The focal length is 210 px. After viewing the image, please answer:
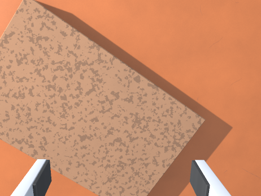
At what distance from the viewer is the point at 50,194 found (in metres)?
0.243

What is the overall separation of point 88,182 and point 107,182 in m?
0.021

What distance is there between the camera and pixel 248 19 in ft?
0.735

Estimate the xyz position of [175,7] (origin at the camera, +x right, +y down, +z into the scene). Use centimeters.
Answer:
(4.5, -9.2, 21.3)

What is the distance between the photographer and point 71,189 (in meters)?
0.244

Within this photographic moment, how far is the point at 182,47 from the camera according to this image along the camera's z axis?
0.731 ft

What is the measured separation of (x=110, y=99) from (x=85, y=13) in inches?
3.55

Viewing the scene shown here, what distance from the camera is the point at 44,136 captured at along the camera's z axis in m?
0.206

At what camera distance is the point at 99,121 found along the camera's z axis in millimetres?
209

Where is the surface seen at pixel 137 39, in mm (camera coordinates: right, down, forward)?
(7, -60, 216)

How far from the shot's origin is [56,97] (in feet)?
0.654

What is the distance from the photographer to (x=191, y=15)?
0.711ft

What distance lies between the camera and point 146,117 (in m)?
0.213

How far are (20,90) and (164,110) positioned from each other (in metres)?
0.141

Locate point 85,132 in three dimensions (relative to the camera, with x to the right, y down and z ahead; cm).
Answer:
(-4.5, 3.4, 21.0)
